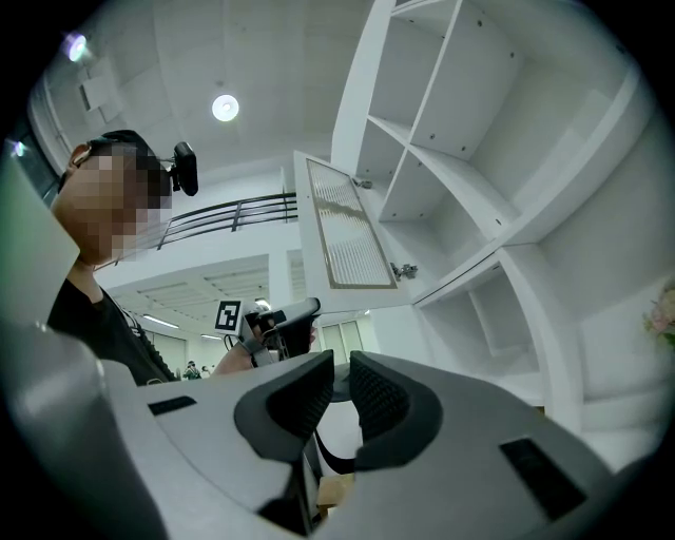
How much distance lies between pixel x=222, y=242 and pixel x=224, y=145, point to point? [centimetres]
280.9 centimetres.
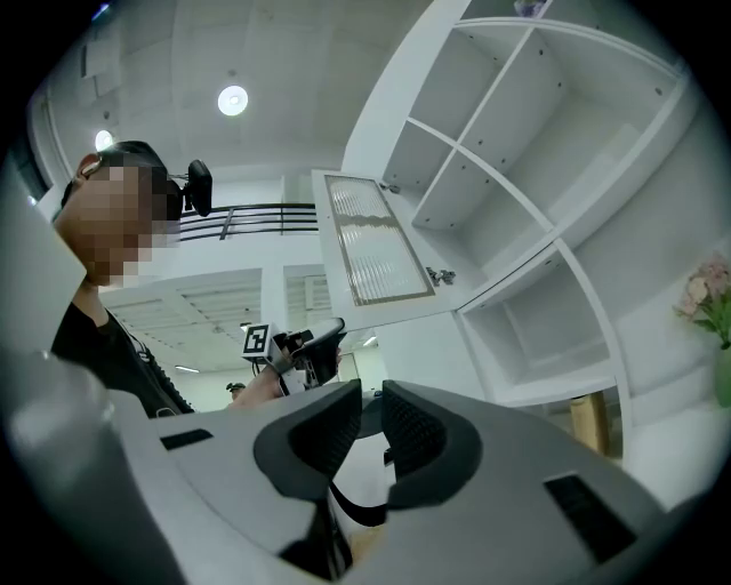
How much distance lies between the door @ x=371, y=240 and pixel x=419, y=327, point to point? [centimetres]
70.2 centimetres.
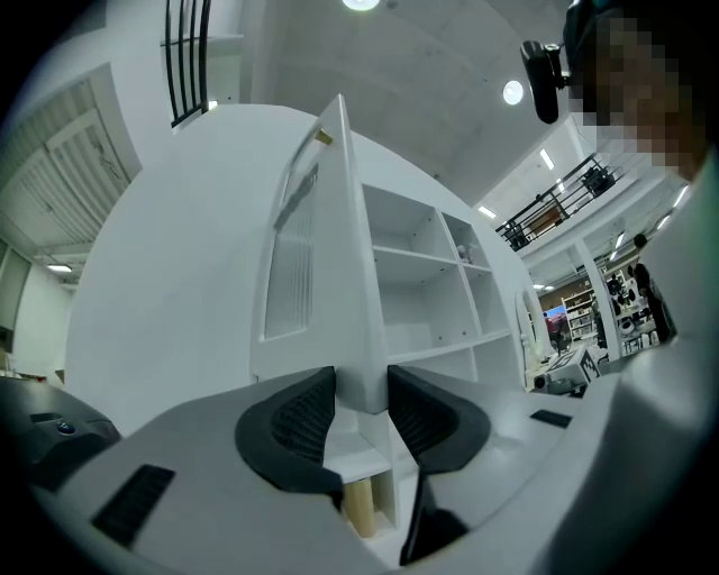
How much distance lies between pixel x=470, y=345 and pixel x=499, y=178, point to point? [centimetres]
590.7 centimetres.
